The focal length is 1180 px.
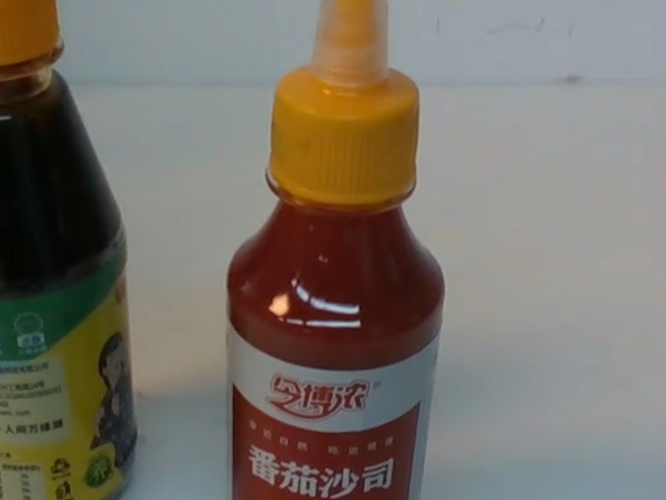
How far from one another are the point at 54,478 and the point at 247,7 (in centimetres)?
32.7

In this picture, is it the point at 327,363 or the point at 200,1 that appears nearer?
the point at 327,363

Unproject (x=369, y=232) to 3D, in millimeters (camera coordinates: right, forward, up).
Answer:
(8, 255, 4)

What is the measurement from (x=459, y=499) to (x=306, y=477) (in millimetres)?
92

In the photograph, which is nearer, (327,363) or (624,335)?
(327,363)

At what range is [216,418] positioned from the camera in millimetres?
384

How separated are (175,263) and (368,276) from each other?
0.222 metres

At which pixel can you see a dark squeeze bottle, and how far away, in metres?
(15, 306), 0.283 metres

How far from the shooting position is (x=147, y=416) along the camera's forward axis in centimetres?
38.4

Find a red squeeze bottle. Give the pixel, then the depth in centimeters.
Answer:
(335, 331), 25.5 centimeters

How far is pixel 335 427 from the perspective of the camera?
27.0cm

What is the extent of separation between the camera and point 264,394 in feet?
0.894

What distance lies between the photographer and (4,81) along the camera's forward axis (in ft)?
0.876

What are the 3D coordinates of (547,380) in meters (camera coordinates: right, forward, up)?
(0.073, 0.413, -0.045)

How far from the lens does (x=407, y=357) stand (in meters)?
0.265

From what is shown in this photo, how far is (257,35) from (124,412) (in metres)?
0.305

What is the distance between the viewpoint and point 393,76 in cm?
25.5

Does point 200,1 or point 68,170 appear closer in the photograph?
point 68,170

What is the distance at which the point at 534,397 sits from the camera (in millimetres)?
404
